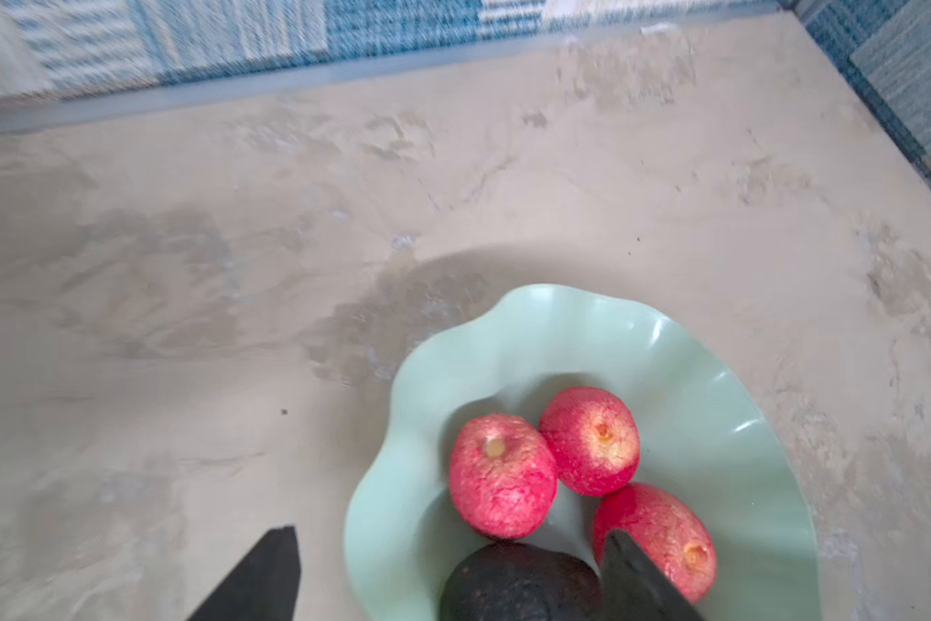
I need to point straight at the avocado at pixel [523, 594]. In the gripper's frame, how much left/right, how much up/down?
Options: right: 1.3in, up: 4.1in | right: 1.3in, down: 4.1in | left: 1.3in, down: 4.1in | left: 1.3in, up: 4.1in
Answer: right: 1.3in, down: 4.1in
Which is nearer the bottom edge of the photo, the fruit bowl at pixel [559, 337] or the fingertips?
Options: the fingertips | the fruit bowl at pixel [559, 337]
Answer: the fingertips
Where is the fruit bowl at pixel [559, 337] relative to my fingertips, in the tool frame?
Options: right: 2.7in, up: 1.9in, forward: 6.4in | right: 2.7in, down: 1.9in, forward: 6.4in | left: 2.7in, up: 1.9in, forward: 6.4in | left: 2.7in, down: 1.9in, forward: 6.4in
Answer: right: 2.7in, down: 1.9in, forward: 6.4in
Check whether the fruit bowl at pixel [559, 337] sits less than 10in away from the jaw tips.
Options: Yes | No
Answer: Yes
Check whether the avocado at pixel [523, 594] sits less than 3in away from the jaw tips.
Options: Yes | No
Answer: No
